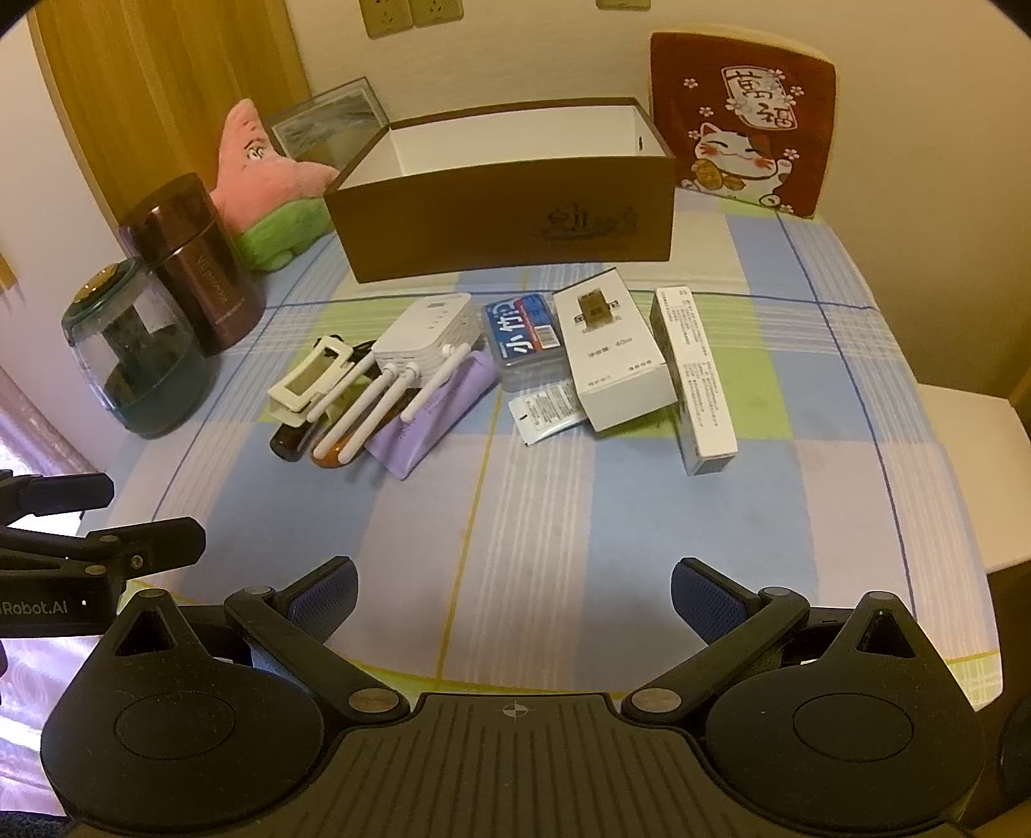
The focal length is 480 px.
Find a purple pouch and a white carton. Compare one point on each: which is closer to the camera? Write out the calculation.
Purple pouch: pixel (429, 412), depth: about 34.1 cm
White carton: pixel (611, 358), depth: about 29.9 cm
Compare the depths: 29.9 < 34.1
Closer: white carton
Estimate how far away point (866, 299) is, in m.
0.391
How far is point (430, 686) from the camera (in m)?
0.244
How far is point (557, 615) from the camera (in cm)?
26.1
